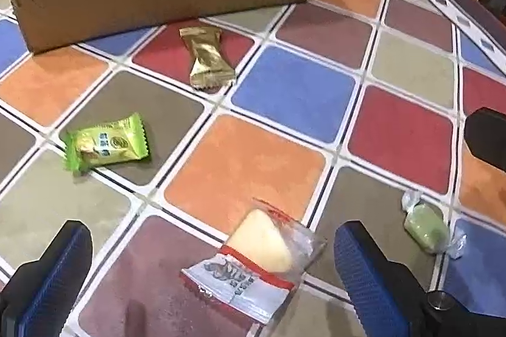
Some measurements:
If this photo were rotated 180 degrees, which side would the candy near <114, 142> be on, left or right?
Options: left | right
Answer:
right
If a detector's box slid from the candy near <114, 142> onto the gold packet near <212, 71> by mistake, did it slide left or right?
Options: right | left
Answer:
right
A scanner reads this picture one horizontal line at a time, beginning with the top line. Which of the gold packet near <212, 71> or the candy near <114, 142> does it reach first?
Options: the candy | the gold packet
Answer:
the gold packet
